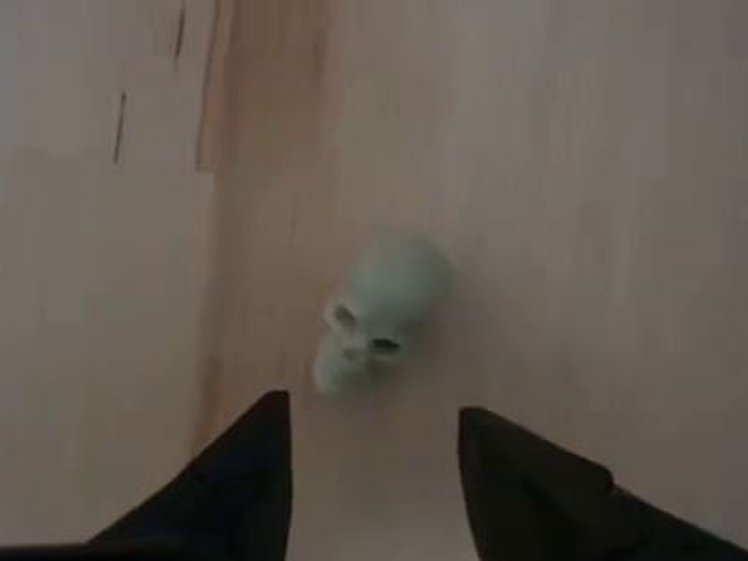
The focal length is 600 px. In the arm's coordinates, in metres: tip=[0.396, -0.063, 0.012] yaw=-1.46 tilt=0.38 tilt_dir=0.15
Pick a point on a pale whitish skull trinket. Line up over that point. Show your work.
Pale whitish skull trinket: pixel (378, 334)
Spot straight below the gripper: (396, 430)
Error right in the picture ≈ -0.003 m
Error up in the picture ≈ 0.019 m
Picture right, in the arm's axes = (cos(yaw), sin(yaw)) = (cos(-1.46), sin(-1.46)) = (0.111, -0.994)
Picture up, in the arm's axes = (-sin(yaw), cos(yaw)) = (0.994, 0.111)
Move = error right × picture right + error up × picture up = -0.003 × (0.111, -0.994) + 0.019 × (0.994, 0.111) = (0.019, 0.005) m
New position = tip + move = (0.396, -0.063) + (0.019, 0.005) = (0.415, -0.058) m
Distance to move = √(0.019² + 0.005²) = 0.01965 m
Lined up before moving (within 0.02 m)? 0.01965 < 0.02, so yes
